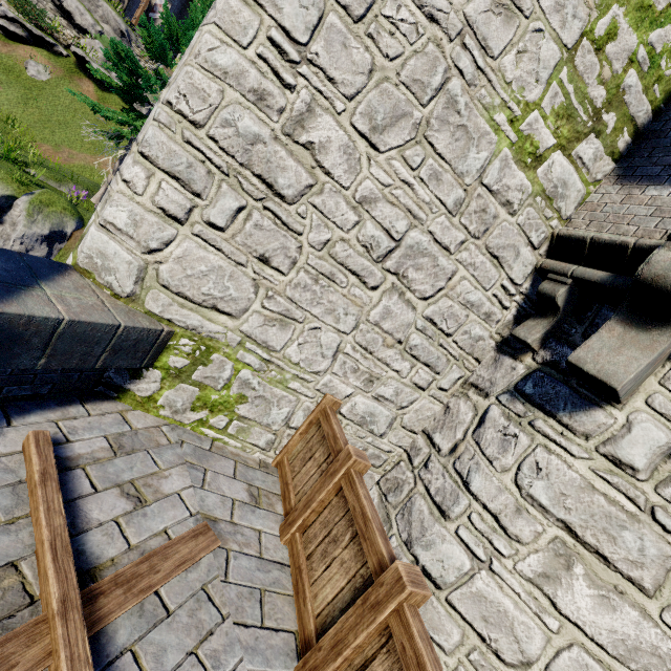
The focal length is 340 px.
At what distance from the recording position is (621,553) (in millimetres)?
3189

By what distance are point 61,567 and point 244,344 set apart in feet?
7.29

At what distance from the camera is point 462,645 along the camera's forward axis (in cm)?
361

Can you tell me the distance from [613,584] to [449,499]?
1.58m

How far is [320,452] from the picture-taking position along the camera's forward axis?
12.7 feet

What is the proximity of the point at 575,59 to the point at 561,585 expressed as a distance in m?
5.29

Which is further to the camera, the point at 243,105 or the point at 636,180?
the point at 636,180

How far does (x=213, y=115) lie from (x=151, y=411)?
3.03 meters

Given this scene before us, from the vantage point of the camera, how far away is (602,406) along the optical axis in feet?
11.1

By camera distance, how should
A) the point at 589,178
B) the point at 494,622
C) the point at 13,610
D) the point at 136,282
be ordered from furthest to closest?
the point at 589,178
the point at 494,622
the point at 136,282
the point at 13,610

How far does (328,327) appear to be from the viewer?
3875mm

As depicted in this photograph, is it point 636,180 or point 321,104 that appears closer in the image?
point 321,104

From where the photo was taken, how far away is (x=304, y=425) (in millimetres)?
4258

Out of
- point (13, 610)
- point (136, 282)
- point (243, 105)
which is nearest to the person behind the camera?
point (13, 610)

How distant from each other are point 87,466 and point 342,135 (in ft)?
12.1

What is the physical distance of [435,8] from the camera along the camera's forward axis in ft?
9.66

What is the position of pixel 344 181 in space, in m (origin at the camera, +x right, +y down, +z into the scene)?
(0.09, -1.51, 3.31)

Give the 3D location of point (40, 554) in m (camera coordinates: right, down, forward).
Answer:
(-1.83, 1.36, 2.08)

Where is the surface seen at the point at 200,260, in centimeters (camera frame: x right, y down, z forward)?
(-131, -73, 326)

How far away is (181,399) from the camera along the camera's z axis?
3773 mm

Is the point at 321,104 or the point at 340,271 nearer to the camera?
the point at 321,104

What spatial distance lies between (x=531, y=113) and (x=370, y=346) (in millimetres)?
2995

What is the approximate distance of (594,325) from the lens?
12.2ft
